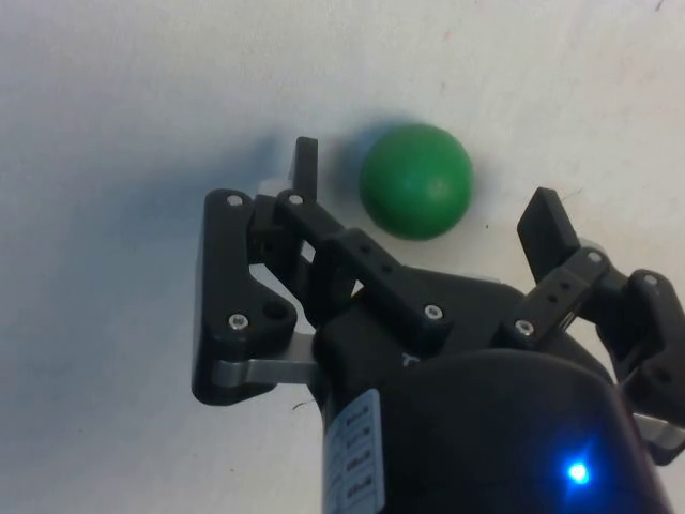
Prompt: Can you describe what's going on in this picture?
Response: A black robotic gripper with two open, jointed fingers reaches over a pale, whitish surface. A smooth green ball lies near the fingers, and a bright blue light glows on the gripper's body.

Prompt: how far behind point (419, 86), depth-wise, is point (96, 358)? Round it. Spell it out.
Response: seven centimetres

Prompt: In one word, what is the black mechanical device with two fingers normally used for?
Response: Grasping

Prompt: Tell me the distance from the camera to point (298, 51). Round it. Spell it out.
Response: twenty-four centimetres

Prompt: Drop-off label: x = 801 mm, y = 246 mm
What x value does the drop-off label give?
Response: 801 mm

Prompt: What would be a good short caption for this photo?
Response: Robot gripper near a green ball

